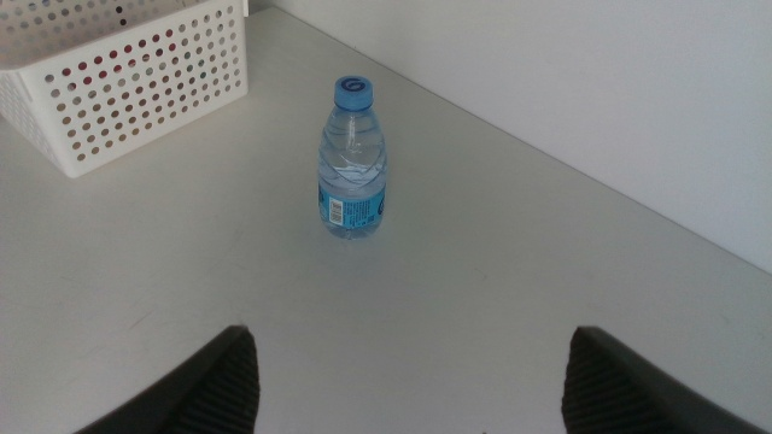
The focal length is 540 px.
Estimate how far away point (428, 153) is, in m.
0.649
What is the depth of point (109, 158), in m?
0.593
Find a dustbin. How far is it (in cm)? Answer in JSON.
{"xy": [133, 84], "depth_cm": 55.9}
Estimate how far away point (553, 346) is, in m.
0.481
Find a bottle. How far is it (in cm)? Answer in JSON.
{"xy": [352, 163], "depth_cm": 48.1}
